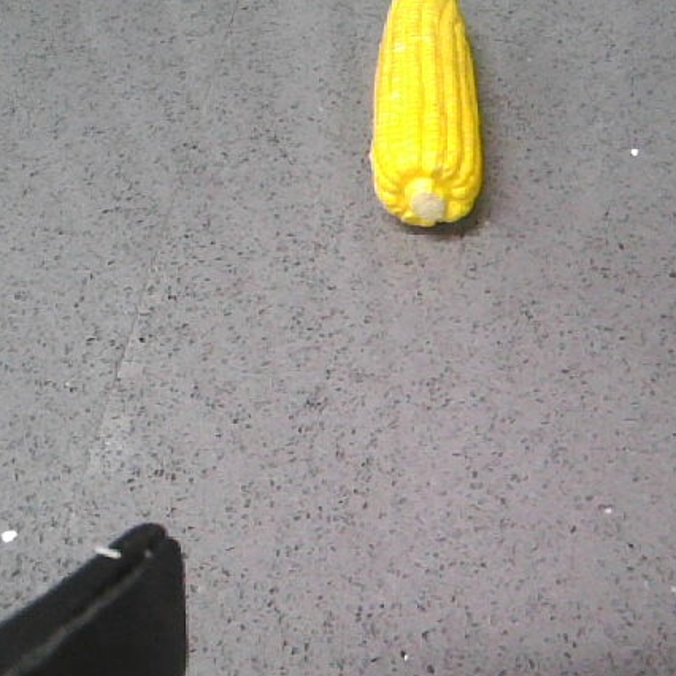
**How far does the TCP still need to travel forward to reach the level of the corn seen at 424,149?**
about 24.9 centimeters

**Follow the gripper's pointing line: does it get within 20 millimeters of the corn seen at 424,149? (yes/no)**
no

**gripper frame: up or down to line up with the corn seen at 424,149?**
up

